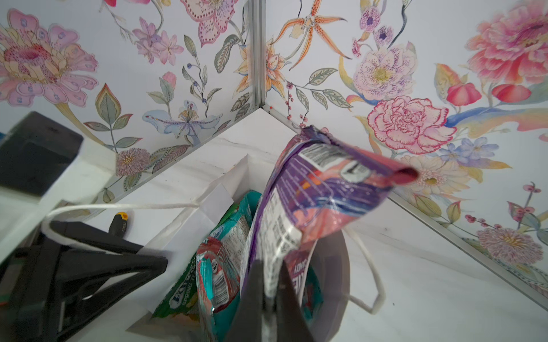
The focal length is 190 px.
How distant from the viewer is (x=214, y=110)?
2.050 ft

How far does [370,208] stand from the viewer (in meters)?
0.070

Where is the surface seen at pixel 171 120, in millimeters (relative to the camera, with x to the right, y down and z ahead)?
(-267, -107, 535)

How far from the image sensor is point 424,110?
0.388m

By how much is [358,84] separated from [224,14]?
0.366 m

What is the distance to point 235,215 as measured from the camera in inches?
10.03

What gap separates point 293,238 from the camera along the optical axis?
3.18 inches

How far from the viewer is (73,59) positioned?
335 mm

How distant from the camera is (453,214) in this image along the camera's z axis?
0.450 m

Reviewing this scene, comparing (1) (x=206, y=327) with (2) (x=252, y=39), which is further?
(2) (x=252, y=39)

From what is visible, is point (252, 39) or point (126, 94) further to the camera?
point (252, 39)

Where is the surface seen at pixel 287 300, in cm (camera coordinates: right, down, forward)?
(0.7, 4.7, 6.9)

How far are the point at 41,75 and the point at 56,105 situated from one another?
0.052m

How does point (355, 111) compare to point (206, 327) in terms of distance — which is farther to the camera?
point (355, 111)

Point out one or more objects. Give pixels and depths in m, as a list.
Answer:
- green pouch [180, 293]: 0.214 m

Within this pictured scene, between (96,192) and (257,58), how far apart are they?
586 millimetres

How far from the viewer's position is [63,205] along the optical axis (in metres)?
0.109
